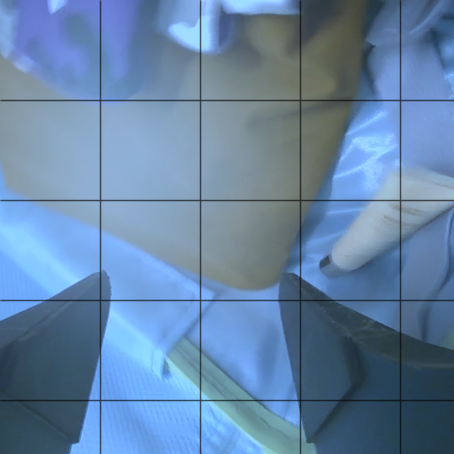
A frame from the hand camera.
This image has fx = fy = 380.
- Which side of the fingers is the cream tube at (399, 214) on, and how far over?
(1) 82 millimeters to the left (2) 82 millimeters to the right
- 2
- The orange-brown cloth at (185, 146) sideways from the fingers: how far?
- 5 millimeters to the left
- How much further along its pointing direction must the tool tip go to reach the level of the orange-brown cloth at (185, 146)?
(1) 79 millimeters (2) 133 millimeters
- 1
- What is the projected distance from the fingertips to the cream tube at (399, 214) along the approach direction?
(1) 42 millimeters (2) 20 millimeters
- 2
